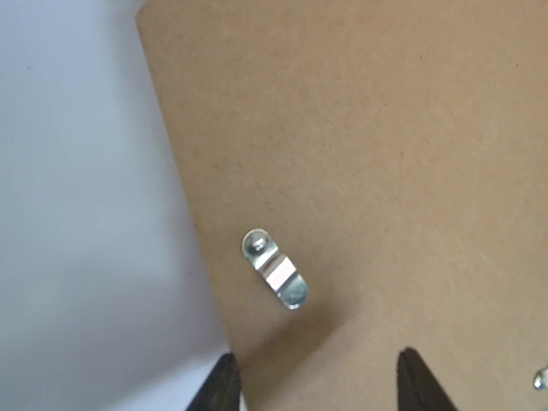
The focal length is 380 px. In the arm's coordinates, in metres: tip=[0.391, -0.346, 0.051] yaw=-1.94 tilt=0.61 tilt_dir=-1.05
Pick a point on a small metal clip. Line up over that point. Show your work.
Small metal clip: at (264, 257)
Where the gripper would land: (289, 342)
Error right in the image ≈ -0.008 m
Error up in the image ≈ 0.025 m
Image right, in the arm's axes = (cos(yaw), sin(yaw)) = (cos(-1.94), sin(-1.94)) = (-0.361, -0.933)
Image up, in the arm's axes = (-sin(yaw), cos(yaw)) = (0.933, -0.361)
Move = error right * image right + error up * image up = -0.008 * (-0.361, -0.933) + 0.025 * (0.933, -0.361) = (0.026, -0.002) m
Goal = tip + move = (0.391, -0.346) + (0.026, -0.002) = (0.417, -0.348) m
Distance to move = sqrt(0.026^2 + (-0.002)^2) = 0.026 m
Lined up already (within 0.02 m)? 0.026 >= 0.02, so no
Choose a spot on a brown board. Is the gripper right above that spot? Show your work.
Brown board: at (421, 12)
Where the gripper would land: (289, 342)
Error right in the image ≈ 0.043 m
Error up in the image ≈ 0.095 m
Image right, in the arm's axes = (cos(yaw), sin(yaw)) = (cos(-1.94), sin(-1.94)) = (-0.361, -0.933)
Image up, in the arm's axes = (-sin(yaw), cos(yaw)) = (0.933, -0.361)
Move = error right * image right + error up * image up = 0.043 * (-0.361, -0.933) + 0.095 * (0.933, -0.361) = (0.073, -0.074) m
Goal = tip + move = (0.391, -0.346) + (0.073, -0.074) = (0.464, -0.420) m
Distance to move = sqrt(0.073^2 + (-0.074)^2) = 0.104 m
Lined up (within 0.02 m)? 0.104 >= 0.02, so no
